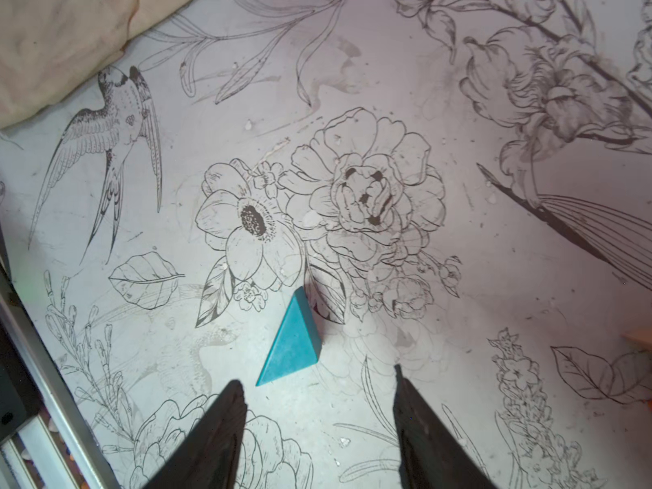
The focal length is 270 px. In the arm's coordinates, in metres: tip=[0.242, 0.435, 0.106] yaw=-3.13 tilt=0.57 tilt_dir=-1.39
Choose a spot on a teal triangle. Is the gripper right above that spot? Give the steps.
Teal triangle: pixel (296, 347)
Going straight down, the gripper lands at: (334, 333)
Gap right in the image ≈ -0.021 m
Gap up in the image ≈ -0.002 m
Image right, in the arm's axes = (cos(yaw), sin(yaw)) = (cos(-3.13), sin(-3.13)) = (-1.000, -0.012)
Image up, in the arm's axes = (-sin(yaw), cos(yaw)) = (0.012, -1.000)
Move = gap right * image right + gap up * image up = -0.021 * (-1.000, -0.012) + (-0.002) * (0.012, -1.000) = (0.021, 0.002) m
Target = tip + move = (0.242, 0.435) + (0.021, 0.002) = (0.263, 0.437) m
Length of the move = sqrt(0.021^2 + 0.002^2) = 0.021 m
Lined up (within 0.02 m)? 0.021 >= 0.02, so no
